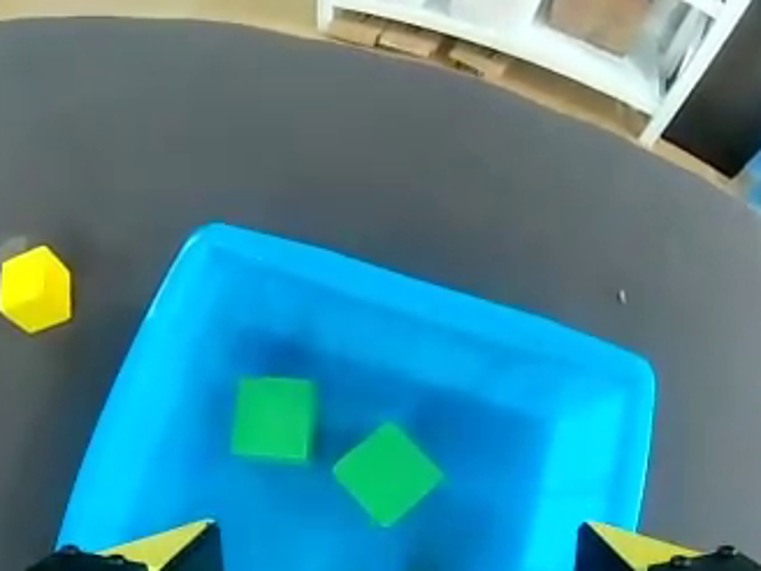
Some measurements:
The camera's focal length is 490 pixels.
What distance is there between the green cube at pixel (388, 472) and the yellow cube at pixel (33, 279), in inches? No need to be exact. 8 inches
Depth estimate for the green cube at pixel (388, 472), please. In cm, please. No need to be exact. 17 centimetres
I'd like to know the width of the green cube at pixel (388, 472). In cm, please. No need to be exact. 3 centimetres
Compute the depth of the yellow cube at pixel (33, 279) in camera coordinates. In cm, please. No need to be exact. 18 centimetres
